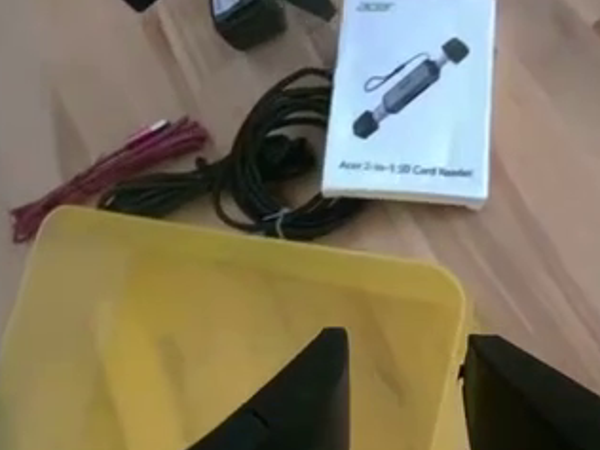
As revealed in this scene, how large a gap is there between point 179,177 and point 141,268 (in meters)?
0.065

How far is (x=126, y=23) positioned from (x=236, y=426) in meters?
0.485

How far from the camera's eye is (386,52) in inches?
13.19

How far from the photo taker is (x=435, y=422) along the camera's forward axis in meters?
0.301

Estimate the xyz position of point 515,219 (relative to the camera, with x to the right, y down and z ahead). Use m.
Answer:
(0.110, -0.003, 0.305)

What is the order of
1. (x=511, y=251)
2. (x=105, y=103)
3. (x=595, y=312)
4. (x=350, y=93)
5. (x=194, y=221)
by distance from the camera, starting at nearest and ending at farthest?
1. (x=595, y=312)
2. (x=511, y=251)
3. (x=350, y=93)
4. (x=194, y=221)
5. (x=105, y=103)

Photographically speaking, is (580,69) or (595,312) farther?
(580,69)

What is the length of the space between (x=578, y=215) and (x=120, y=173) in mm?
298

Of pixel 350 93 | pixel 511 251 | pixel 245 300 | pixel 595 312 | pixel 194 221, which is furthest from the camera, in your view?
pixel 194 221

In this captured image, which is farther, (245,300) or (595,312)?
(245,300)

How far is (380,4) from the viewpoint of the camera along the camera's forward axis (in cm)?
34.2

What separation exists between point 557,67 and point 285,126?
0.514 feet

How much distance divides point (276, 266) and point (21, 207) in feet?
0.769

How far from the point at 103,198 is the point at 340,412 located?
1.176 feet

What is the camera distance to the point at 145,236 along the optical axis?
1.204ft

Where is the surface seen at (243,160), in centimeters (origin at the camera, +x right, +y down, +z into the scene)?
(-3.2, -3.8, 37.3)

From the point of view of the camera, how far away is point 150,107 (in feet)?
1.505

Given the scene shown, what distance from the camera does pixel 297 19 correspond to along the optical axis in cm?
41.4

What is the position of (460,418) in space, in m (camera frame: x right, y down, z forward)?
(0.078, 0.094, 0.292)

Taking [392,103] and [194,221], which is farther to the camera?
[194,221]

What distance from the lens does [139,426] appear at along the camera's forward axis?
0.378 m

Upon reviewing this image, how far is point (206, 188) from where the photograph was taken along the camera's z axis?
0.395 m

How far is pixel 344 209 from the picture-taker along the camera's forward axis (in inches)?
13.48
